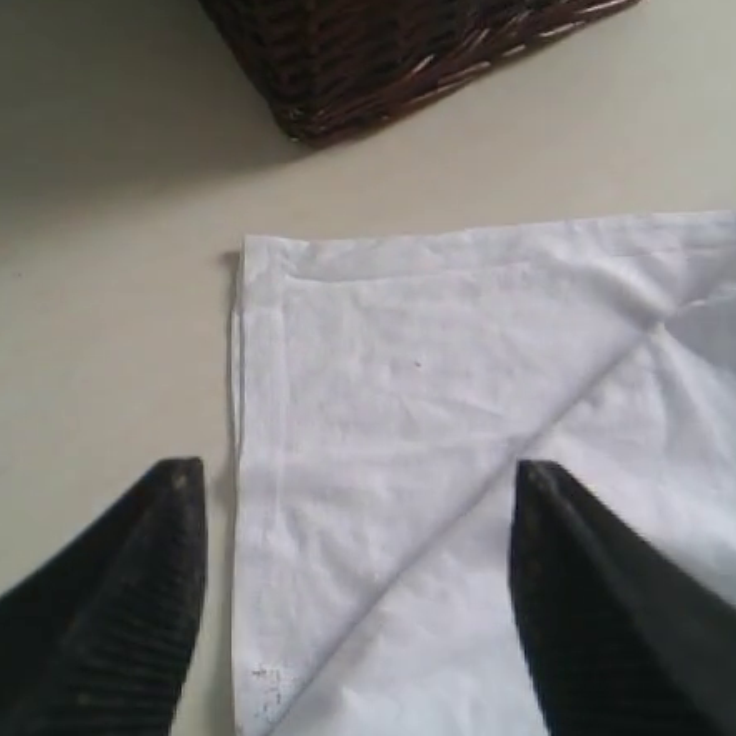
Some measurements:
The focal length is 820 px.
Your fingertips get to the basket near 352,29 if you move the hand 3 millimeters to the left, 54 millimeters up and 338 millimeters forward.
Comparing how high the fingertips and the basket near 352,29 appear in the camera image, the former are lower.
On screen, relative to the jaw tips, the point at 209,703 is lower.
